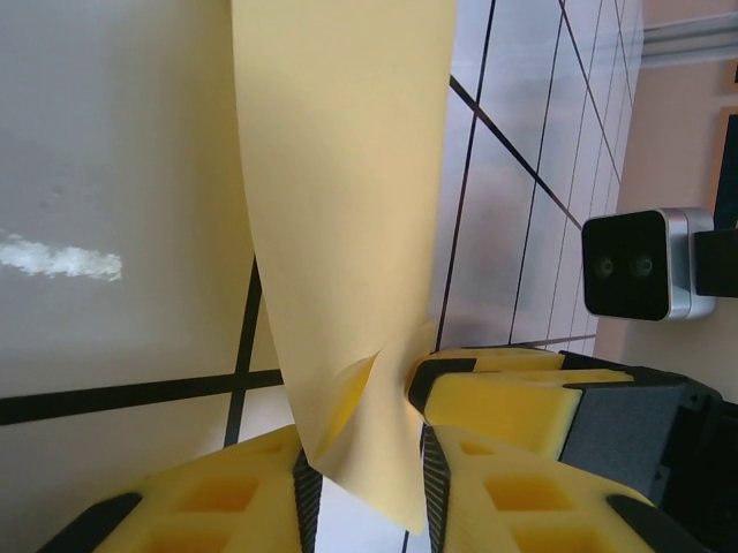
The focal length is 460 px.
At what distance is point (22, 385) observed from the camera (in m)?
0.065

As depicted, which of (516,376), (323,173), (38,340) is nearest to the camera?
(38,340)

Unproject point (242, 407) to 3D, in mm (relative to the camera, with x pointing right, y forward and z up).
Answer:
(-27, 100, -28)

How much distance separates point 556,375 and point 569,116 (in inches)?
9.24

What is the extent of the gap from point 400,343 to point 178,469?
0.082 metres

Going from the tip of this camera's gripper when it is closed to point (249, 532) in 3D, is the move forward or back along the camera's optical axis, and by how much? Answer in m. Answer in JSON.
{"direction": "back", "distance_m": 0.038}

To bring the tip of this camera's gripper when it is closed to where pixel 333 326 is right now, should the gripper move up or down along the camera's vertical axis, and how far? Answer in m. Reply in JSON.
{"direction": "up", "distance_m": 0.023}

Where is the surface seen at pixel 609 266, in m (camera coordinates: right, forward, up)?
(0.097, 0.181, 0.005)

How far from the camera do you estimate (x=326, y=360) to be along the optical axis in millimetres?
106

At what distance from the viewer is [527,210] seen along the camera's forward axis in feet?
0.848

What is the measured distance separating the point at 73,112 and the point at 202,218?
0.026m

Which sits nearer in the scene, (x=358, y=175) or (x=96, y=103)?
(x=96, y=103)

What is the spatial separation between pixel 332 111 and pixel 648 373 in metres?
0.125

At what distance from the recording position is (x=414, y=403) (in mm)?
145

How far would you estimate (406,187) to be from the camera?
14.1 cm

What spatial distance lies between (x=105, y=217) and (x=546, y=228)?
0.916 ft

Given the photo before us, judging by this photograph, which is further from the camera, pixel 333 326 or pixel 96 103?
pixel 333 326

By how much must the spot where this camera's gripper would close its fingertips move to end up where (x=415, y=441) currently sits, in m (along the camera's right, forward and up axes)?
(0.015, 0.062, -0.021)

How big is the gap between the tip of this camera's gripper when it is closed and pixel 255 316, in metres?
0.037

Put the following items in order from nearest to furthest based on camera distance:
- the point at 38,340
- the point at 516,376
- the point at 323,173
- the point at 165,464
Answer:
the point at 38,340, the point at 165,464, the point at 323,173, the point at 516,376

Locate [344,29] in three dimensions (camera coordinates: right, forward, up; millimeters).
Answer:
(-5, 109, 60)

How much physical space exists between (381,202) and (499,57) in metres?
0.112

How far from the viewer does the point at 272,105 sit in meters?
0.095

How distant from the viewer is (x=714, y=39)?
1.972ft

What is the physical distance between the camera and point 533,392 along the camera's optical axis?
12.3 cm

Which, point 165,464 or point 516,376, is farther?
point 516,376

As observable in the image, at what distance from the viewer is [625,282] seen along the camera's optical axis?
0.573ft
